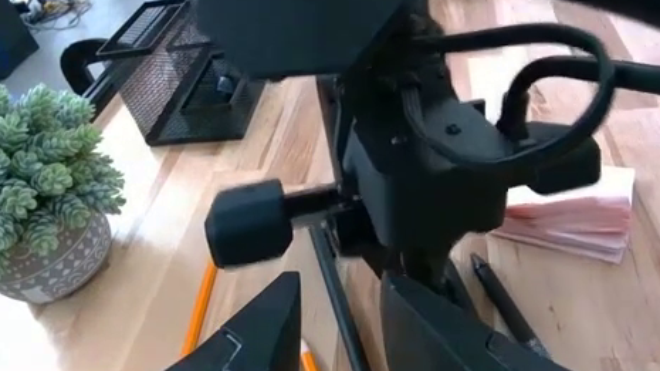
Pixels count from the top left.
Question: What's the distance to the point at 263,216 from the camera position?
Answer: 20.4 cm from the camera.

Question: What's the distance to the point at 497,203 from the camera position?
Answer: 16.7 cm from the camera.

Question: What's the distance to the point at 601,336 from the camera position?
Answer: 24.2 cm from the camera.

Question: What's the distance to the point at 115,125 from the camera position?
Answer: 50.0 cm from the camera.

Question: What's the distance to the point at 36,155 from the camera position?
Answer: 27.4 cm from the camera.

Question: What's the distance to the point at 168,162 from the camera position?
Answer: 42.9 cm from the camera.

